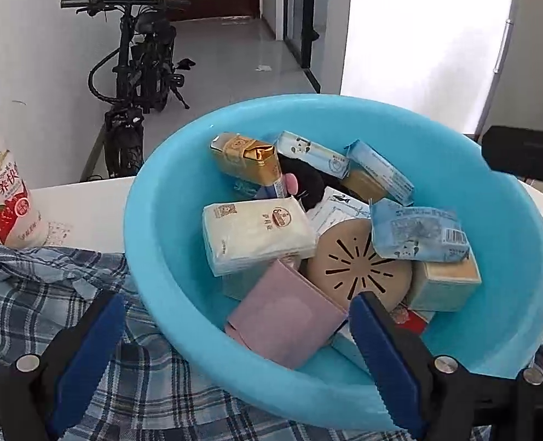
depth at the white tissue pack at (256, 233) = 23.2 cm
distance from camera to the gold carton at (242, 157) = 24.8 cm
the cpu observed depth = Can't see any cpu
